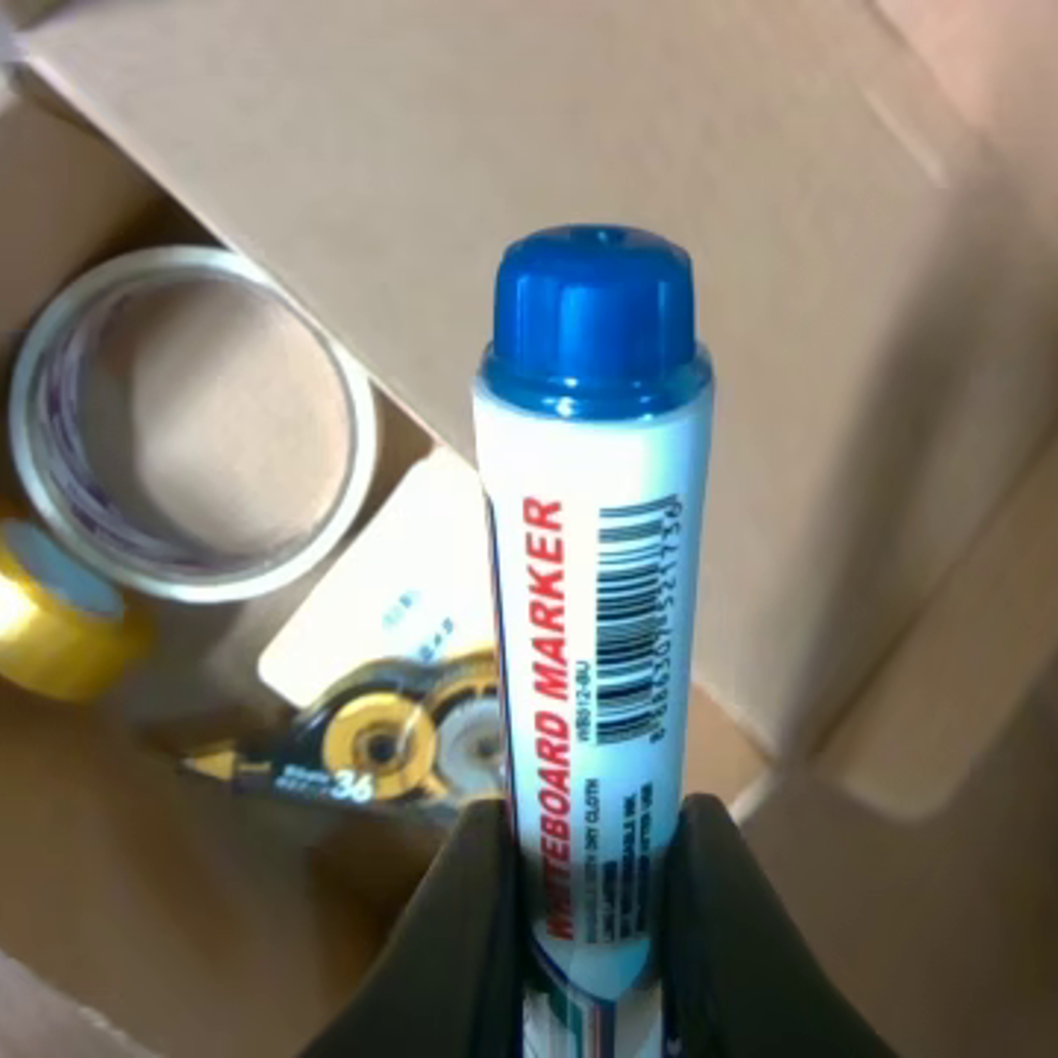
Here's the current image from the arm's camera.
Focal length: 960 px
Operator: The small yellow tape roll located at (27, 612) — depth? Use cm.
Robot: Roughly 22.2 centimetres.
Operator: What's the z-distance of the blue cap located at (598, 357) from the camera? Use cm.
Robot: Somewhere near 5.6 centimetres.
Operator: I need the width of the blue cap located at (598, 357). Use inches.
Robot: I'd estimate 0.5 inches.
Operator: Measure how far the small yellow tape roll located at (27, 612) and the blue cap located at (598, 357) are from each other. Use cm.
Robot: Close to 21.4 centimetres.
